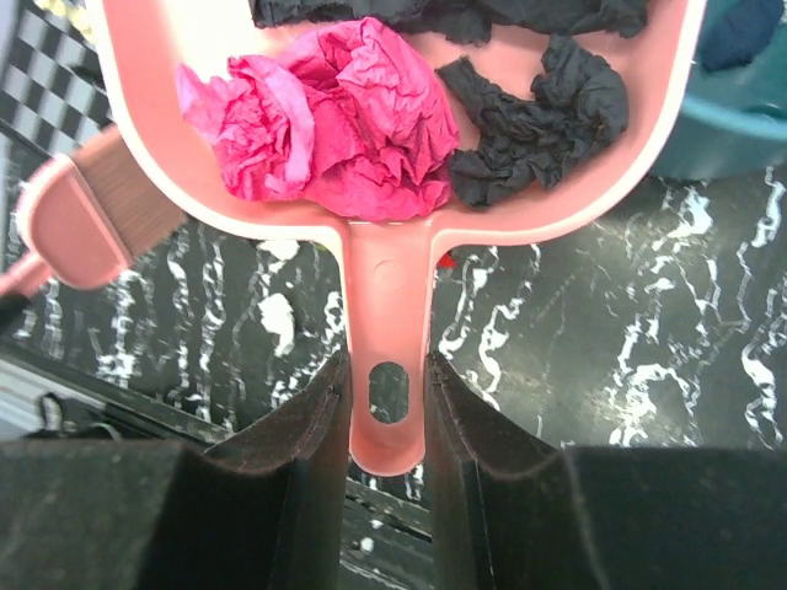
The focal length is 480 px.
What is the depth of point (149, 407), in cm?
62.5
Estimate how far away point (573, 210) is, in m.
0.122
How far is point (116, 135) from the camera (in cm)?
32.1
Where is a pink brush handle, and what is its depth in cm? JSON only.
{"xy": [28, 273], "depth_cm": 31.9}
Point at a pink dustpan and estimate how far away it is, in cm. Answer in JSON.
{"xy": [145, 37], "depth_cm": 12.3}
